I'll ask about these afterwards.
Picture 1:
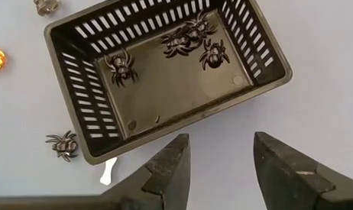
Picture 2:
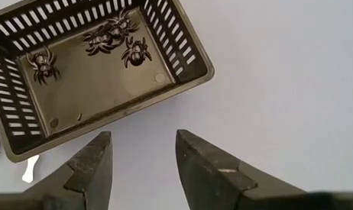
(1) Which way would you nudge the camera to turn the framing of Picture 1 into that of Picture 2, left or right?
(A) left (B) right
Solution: B
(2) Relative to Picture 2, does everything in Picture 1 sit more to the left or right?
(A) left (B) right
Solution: B
